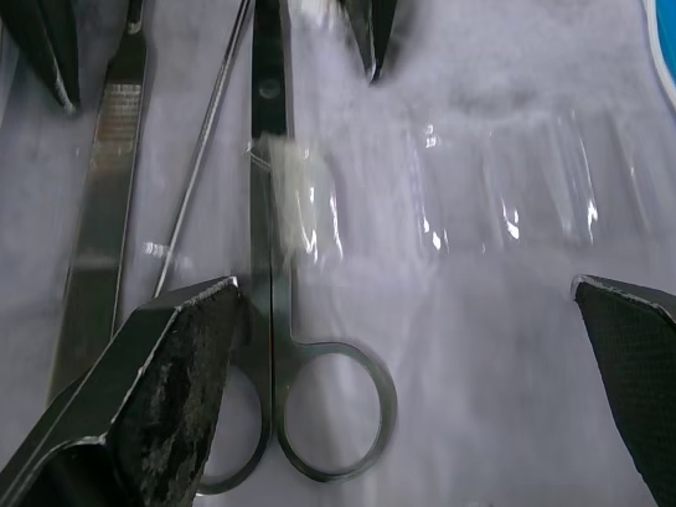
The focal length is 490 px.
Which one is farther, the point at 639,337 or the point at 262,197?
the point at 262,197

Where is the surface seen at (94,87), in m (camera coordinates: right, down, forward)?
(-0.059, -0.040, 0.121)

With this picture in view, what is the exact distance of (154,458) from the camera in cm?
6.3

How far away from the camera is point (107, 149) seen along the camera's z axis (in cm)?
11.6

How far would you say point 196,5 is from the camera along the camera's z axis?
0.131m

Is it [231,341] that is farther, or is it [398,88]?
[398,88]

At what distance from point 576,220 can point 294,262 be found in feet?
0.214

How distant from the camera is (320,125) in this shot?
0.394ft

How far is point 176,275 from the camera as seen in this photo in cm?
10.7

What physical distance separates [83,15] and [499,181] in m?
0.113

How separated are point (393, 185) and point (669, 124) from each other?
0.237 feet

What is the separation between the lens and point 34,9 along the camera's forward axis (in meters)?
0.108

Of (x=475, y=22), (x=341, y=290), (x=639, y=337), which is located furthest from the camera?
(x=475, y=22)

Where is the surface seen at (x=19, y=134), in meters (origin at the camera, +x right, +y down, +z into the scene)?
(-0.073, -0.027, 0.115)

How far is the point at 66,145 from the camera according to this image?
11.5 cm

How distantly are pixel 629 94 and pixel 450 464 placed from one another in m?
0.101

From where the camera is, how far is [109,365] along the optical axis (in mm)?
63

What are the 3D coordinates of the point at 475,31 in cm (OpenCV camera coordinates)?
(3.7, -5.9, 12.8)

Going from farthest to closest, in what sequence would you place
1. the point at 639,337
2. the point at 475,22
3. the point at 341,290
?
the point at 475,22 > the point at 341,290 > the point at 639,337

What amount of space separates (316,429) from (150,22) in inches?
4.31

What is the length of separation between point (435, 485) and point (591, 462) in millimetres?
31

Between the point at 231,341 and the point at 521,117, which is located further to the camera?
the point at 521,117

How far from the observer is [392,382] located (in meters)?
0.101
